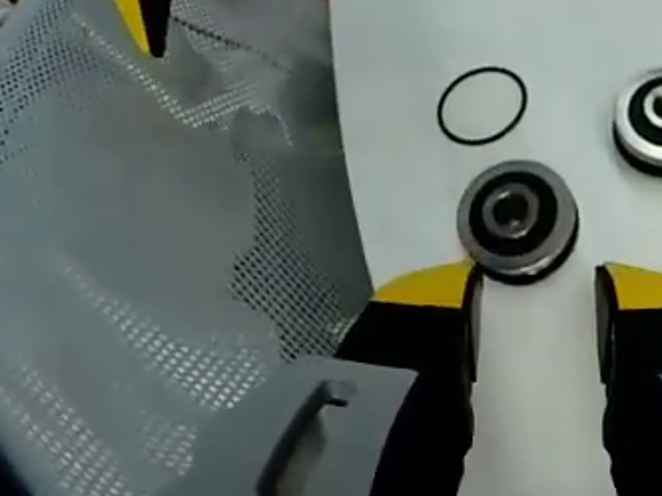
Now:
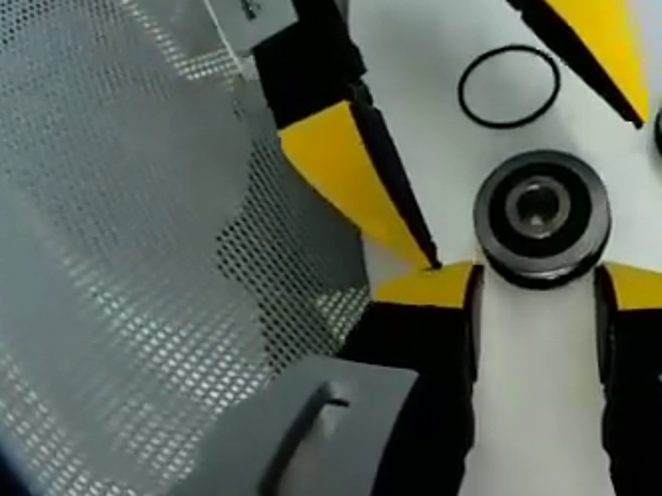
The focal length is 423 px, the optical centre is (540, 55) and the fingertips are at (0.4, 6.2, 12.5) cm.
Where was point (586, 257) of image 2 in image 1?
[561, 252]
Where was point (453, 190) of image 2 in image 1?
[438, 201]
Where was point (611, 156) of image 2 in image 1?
[574, 159]
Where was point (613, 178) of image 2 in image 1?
[577, 179]
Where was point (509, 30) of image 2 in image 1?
[478, 53]
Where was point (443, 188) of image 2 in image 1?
[429, 200]
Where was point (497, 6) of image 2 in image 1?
[466, 30]
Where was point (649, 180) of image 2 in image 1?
[610, 177]
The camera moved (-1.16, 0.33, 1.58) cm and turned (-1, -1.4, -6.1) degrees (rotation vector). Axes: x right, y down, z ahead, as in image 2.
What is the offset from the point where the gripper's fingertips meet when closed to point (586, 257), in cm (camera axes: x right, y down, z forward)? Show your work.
Match in image 1: (561, 252)
Lens distortion: too large to triangulate
Estimated depth ≈ 11.0 cm
Right of the camera ≈ 1.3 cm
Down from the camera ≈ 5.7 cm
From the fingertips = (right, down, depth) - fingertips = (1.3, 5.7, 11.0) - (0.4, 6.2, 12.5) = (0.9, -0.5, -1.5) cm
Would closing now pinch that exact spot? yes
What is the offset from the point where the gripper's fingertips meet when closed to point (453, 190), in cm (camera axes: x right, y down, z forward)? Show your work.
Match in image 1: (438, 201)
Lens distortion: too large to triangulate
Estimated depth ≈ 14.8 cm
Right of the camera ≈ -3.2 cm
Down from the camera ≈ 5.0 cm
From the fingertips = (right, down, depth) - fingertips = (-3.2, 5.0, 14.8) - (0.4, 6.2, 12.5) = (-3.6, -1.2, 2.3) cm
Would closing now pinch that exact spot? no
